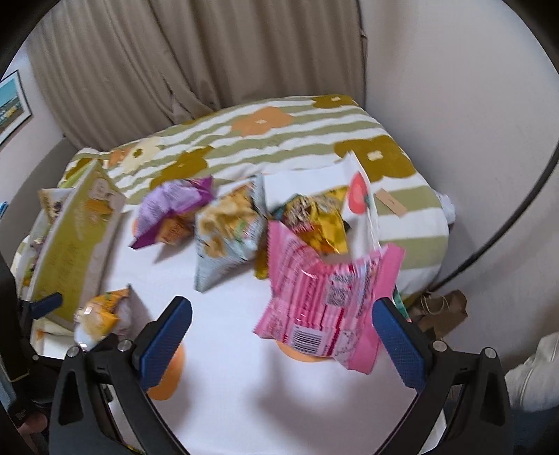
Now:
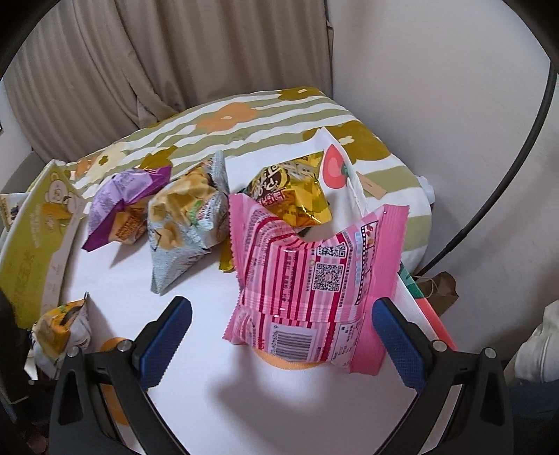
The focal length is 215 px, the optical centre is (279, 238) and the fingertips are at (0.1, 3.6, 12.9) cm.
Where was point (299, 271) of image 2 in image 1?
[318, 291]
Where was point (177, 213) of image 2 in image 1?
[223, 229]
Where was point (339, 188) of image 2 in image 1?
[360, 214]
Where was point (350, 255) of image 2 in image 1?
[356, 282]
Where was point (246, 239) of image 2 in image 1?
[281, 261]
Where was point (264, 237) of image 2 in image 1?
[295, 262]
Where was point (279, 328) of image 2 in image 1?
[299, 329]
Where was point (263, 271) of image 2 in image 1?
[293, 287]
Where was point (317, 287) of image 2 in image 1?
[329, 303]
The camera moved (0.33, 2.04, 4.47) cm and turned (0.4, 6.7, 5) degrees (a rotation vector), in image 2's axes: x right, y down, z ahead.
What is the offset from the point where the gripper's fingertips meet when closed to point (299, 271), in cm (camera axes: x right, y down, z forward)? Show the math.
Match in image 1: (318, 291)
Lens distortion: too large to triangulate
Depth ≈ 11.1 cm
Right of the camera = (x - centre x) · depth / focal length = (299 - 279) · 11.1 / 215 = 1.0 cm
Down from the camera = (y - centre y) · depth / focal length = (271 - 238) · 11.1 / 215 = 1.7 cm
From the fingertips = (right, down, depth) - fingertips = (1.0, 1.7, 11.1) - (0.1, 3.6, 12.9) = (0.9, -1.9, -1.8) cm
Would the fingertips close on that exact spot? no
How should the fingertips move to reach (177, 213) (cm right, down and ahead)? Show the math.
Match in image 1: (223, 229)
Lens distortion: too large to triangulate
Depth ≈ 16.9 cm
Right of the camera ≈ -8.8 cm
Down from the camera ≈ -2.1 cm
From the fingertips = (right, down, depth) - fingertips = (-8.8, -2.1, 16.9) - (0.1, 3.6, 12.9) = (-8.9, -5.7, 4.0) cm
Would the fingertips close on that exact spot? no
